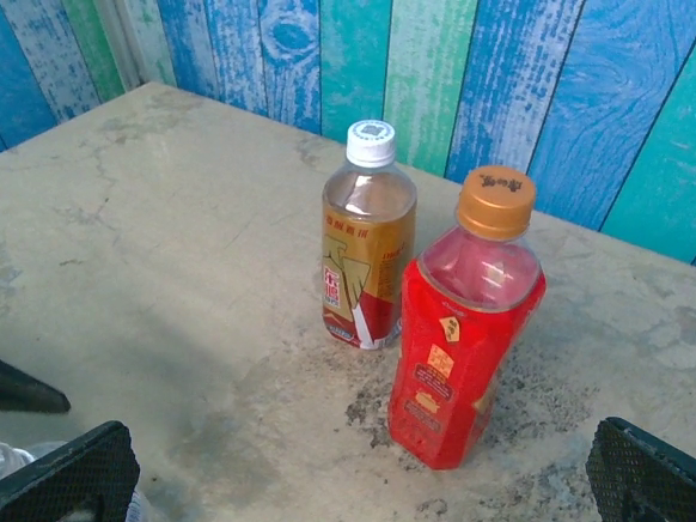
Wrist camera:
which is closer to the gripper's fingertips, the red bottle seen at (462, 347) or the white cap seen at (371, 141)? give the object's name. the red bottle
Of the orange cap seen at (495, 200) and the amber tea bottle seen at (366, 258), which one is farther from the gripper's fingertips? the amber tea bottle
